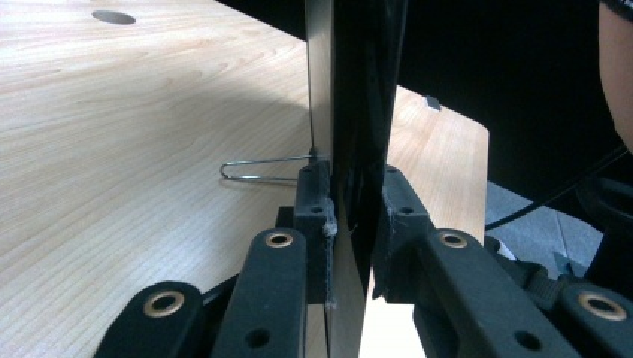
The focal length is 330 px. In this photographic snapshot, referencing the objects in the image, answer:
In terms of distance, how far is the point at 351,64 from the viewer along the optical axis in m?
0.066

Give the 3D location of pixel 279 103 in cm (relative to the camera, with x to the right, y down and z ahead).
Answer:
(-4.2, -8.8, 37.6)

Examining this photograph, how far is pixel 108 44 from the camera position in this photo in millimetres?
367

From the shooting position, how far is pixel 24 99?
0.841 ft

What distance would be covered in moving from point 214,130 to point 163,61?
0.473ft

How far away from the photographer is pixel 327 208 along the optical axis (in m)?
0.083

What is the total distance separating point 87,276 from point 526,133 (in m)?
1.304

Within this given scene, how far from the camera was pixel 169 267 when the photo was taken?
18.3 cm

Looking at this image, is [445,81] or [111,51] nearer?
[111,51]

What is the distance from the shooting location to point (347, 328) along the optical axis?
0.321 feet

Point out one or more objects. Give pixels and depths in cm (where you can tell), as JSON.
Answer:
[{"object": "thin panel", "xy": [347, 149], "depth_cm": 7.5}, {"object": "bent wire leg", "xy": [262, 170]}]

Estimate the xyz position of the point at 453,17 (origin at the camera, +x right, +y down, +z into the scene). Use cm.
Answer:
(43.0, -51.1, 101.4)

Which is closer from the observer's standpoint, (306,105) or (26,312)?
(26,312)

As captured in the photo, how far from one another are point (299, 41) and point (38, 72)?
15.66 inches

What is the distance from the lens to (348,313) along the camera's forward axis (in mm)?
95

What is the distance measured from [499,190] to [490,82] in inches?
29.58

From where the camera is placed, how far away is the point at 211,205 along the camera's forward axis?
8.99 inches

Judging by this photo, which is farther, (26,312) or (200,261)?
(200,261)
